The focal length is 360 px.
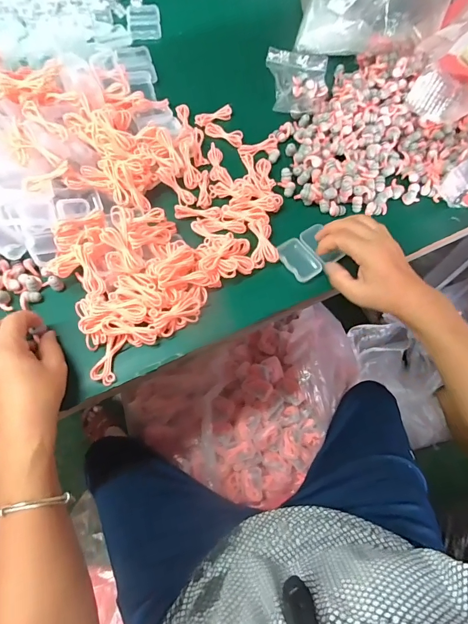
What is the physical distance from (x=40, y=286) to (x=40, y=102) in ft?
0.82

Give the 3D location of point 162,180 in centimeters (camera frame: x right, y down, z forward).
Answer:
(-8.9, -16.5, 46.0)

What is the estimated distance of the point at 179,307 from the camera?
40.2 centimetres

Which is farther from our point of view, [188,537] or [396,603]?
[188,537]

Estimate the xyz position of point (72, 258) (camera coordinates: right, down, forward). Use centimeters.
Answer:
(-17.6, -5.8, 40.0)

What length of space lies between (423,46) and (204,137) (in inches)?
12.85

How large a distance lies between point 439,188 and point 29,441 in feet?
1.82

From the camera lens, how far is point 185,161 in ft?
1.57

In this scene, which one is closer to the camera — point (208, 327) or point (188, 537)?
point (208, 327)

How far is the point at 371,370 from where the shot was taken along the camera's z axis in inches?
39.89

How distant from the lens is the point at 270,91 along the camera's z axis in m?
0.58

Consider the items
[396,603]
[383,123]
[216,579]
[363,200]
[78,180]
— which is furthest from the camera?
[383,123]

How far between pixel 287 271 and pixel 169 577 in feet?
1.41

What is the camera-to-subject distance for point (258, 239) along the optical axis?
1.470 ft

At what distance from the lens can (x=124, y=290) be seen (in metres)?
0.40

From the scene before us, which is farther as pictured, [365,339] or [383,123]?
[365,339]

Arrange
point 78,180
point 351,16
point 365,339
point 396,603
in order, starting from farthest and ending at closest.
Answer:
point 365,339 > point 351,16 > point 78,180 > point 396,603

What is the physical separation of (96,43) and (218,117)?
0.759 ft

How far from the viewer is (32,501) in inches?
11.60

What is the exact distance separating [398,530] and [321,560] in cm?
19.3

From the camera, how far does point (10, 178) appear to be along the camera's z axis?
0.39 meters

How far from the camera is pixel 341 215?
0.48 metres

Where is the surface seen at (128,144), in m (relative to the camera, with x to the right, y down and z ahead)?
(-0.133, -0.211, 0.464)
